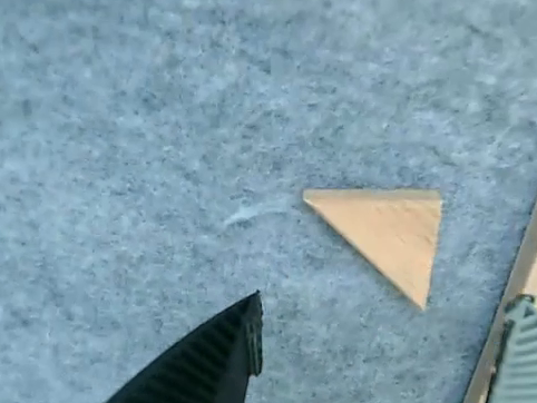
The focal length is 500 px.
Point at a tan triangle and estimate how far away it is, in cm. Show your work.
Pixel: (391, 226)
Edge pixels: (361, 252), (419, 190)
Apparent size = sqrt((419 - 361)**2 + (252 - 190)**2) = 85 px
Physical size ~ 2.1 cm
Depth = focal length * physical size / apparent size = 500 * 2.1 / 85 = 12.4 cm
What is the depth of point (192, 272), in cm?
14.8
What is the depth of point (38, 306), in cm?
15.7
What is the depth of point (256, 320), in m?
0.120
